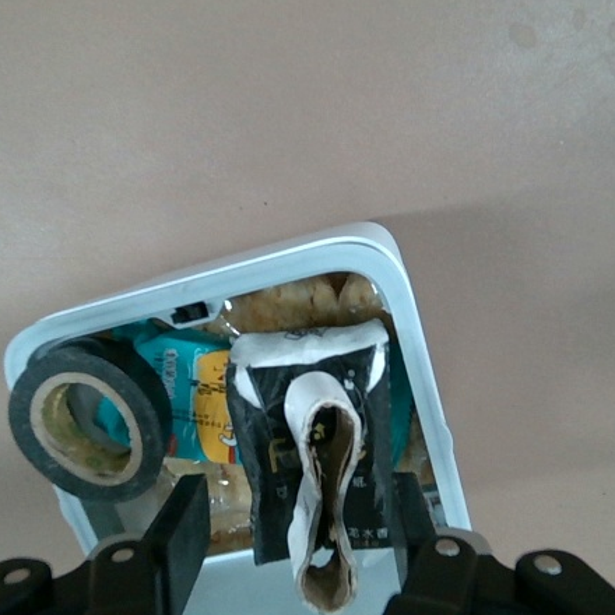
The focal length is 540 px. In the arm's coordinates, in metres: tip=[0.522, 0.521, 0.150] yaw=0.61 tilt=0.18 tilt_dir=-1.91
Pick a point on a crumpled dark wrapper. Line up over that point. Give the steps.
Crumpled dark wrapper: at (266, 446)
Spot straight below the gripper: (299, 498)
Error right in the image ≈ -0.011 m
Error up in the image ≈ 0.014 m
Image right, in the arm's axes = (cos(yaw), sin(yaw)) = (cos(0.61), sin(0.61)) = (0.820, 0.573)
Image up, in the arm's axes = (-sin(yaw), cos(yaw)) = (-0.573, 0.820)
Move = error right * image right + error up * image up = -0.011 * (0.820, 0.573) + 0.014 * (-0.573, 0.820) = (-0.017, 0.005) m
Target = tip + move = (0.522, 0.521) + (-0.017, 0.005) = (0.505, 0.526) m
Length of the move = sqrt((-0.017)^2 + 0.005^2) = 0.018 m
Lined up already (within 0.02 m)? 0.018 < 0.02, so yes
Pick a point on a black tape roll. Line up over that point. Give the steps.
Black tape roll: at (90, 420)
Spot straight below the gripper: (299, 498)
Error right in the image ≈ -0.082 m
Error up in the image ≈ 0.010 m
Image right, in the arm's axes = (cos(yaw), sin(yaw)) = (cos(0.61), sin(0.61)) = (0.820, 0.573)
Image up, in the arm's axes = (-sin(yaw), cos(yaw)) = (-0.573, 0.820)
Move = error right * image right + error up * image up = -0.082 * (0.820, 0.573) + 0.010 * (-0.573, 0.820) = (-0.073, -0.039) m
Target = tip + move = (0.522, 0.521) + (-0.073, -0.039) = (0.449, 0.482) m
Length of the move = sqrt((-0.073)^2 + (-0.039)^2) = 0.083 m
Lined up already (within 0.02 m)? 0.083 >= 0.02, so no
